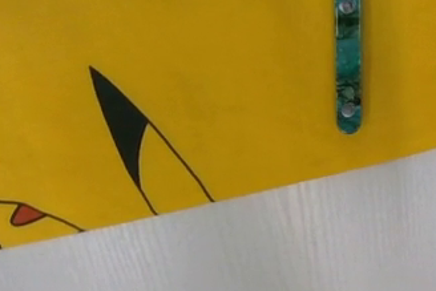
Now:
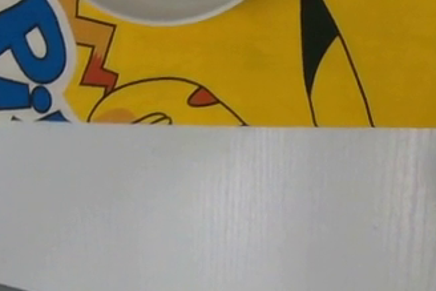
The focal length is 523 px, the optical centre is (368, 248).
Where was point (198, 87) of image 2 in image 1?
[18, 205]
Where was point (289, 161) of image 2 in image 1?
[141, 254]
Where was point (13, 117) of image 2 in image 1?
out of view
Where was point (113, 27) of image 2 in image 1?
out of view
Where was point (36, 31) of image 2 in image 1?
out of view
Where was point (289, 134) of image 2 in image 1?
[132, 229]
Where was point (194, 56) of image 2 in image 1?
[2, 176]
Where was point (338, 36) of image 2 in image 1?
[148, 124]
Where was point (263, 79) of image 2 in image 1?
[86, 182]
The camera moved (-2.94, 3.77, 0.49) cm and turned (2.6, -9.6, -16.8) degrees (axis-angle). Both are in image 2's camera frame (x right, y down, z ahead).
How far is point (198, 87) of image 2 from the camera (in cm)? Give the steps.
In image 1: (18, 205)
Lens distortion: too large to triangulate
Depth by eye ~ 30.4 cm
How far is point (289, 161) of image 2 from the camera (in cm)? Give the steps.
In image 1: (141, 254)
Lens distortion: small
With the camera's turn undone = (141, 254) rotated by (-2.6, 9.6, 16.8) degrees = (242, 227)
Parallax in y = 227 - 161 = 66 px
Pixels from centre = 227 - 248 = -21 px
Depth = (focal length * move down - pixels from centre * move ahead) / parallax = (523 * 3.77 - (-21) * 0.49) / 66 = (1971.71 - (-10.29)) / 66 = 1982 / 66 = 30.0 cm
